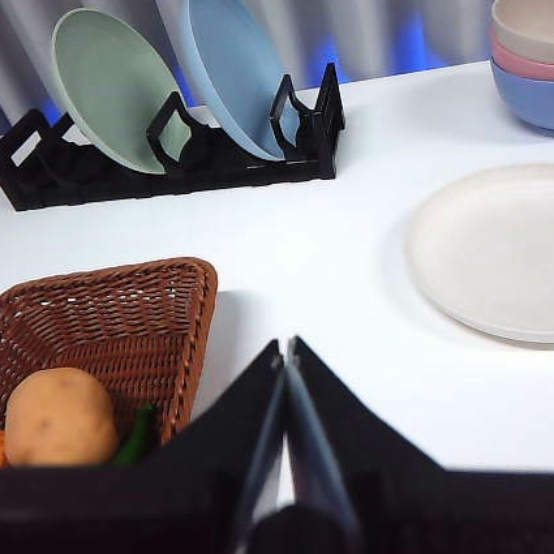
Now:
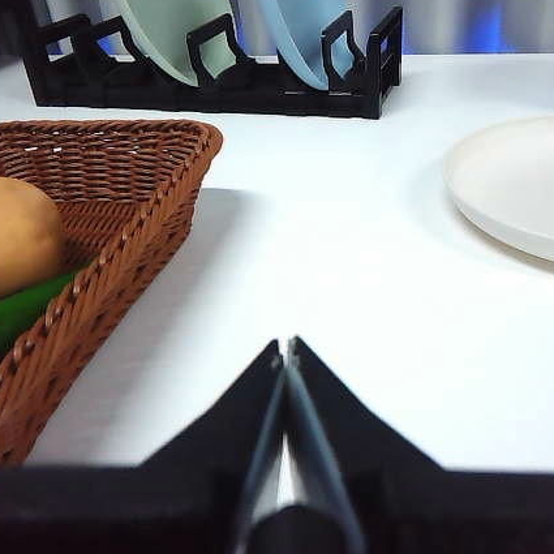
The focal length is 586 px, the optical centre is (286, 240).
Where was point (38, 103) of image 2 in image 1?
[17, 208]
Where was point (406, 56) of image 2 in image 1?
[343, 90]
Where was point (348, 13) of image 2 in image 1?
[286, 77]
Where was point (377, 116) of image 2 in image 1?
[332, 176]
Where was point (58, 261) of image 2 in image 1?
[116, 434]
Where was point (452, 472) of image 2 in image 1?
on the gripper
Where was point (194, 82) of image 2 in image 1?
[161, 171]
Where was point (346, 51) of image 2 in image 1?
[290, 110]
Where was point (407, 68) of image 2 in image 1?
[347, 105]
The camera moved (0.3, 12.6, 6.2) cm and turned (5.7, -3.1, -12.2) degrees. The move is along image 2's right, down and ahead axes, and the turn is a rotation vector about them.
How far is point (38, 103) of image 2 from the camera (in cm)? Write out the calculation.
Match in image 1: (17, 208)
Lens distortion: small
Corrected for the turn = (17, 208) rotated by (-5.7, 3.1, 12.2) degrees = (62, 215)
Shift in y = 215 - 103 = 112 px
Pixels from centre = 215 - 240 = -25 px
Depth = (focal length * move down - pixels from centre * move ahead) / shift = (586 * 12.6 - (-25) * 6.2) / 112 = (7383.6 - (-155)) / 112 = 7538.6 / 112 = 67.3 cm
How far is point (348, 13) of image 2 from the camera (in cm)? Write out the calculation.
Match in image 1: (286, 77)
Lens distortion: small
Corrected for the turn = (286, 77) rotated by (-5.7, 3.1, 12.2) degrees = (345, 144)
Shift in y = 144 - 13 = 131 px
Pixels from centre = 144 - 240 = -96 px
Depth = (focal length * move down - pixels from centre * move ahead) / shift = (586 * 12.6 - (-96) * 6.2) / 131 = (7383.6 - (-595.2)) / 131 = 7978.8 / 131 = 60.9 cm
